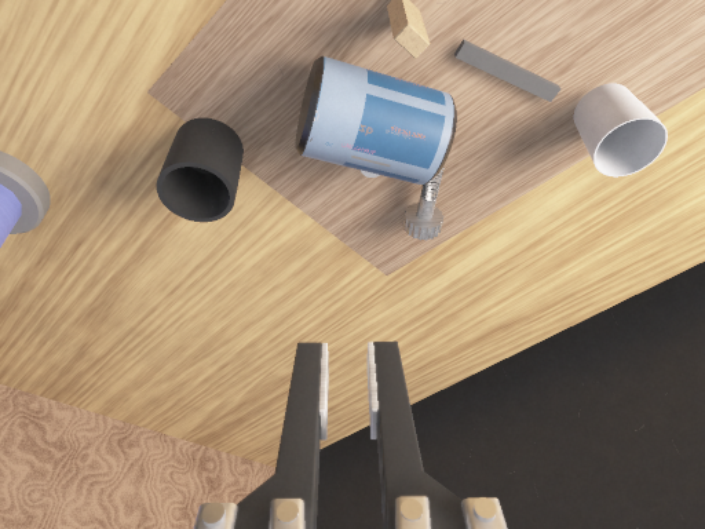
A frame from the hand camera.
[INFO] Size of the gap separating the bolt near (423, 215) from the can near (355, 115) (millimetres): 11
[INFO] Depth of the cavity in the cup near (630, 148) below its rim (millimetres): 56
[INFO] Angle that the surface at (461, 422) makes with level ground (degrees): 90
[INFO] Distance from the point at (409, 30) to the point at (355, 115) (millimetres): 64
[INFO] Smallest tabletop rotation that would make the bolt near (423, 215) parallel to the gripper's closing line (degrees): 86
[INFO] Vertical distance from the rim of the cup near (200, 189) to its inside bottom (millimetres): 59
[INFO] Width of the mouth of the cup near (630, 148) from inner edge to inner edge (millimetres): 52
